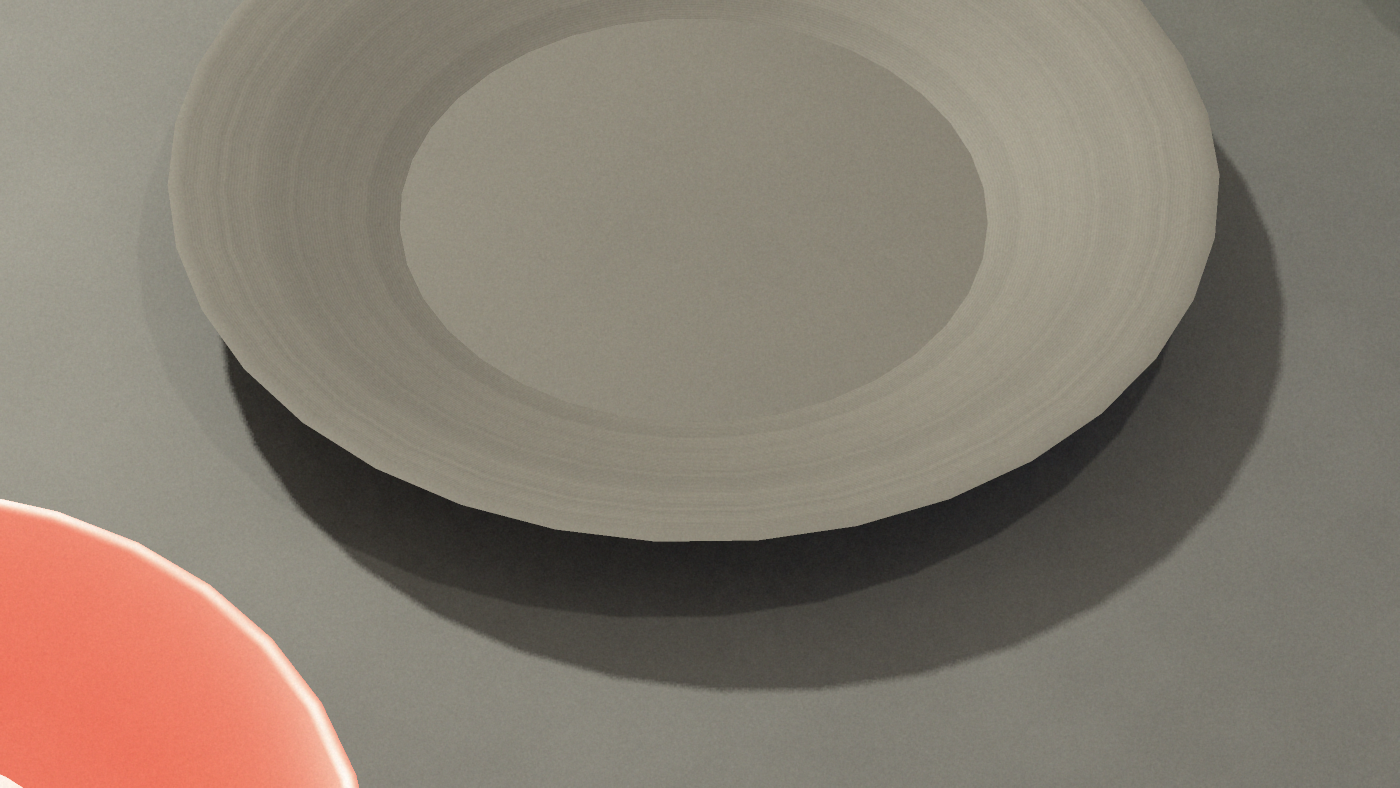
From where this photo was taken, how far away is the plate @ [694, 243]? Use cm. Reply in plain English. That's 68.4 cm.
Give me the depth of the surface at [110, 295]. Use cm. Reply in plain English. Depth: 67.8 cm.
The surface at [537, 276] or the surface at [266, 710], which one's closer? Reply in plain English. The surface at [266, 710], by the look of it.
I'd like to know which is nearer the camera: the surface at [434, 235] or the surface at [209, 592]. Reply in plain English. The surface at [209, 592] is closer.
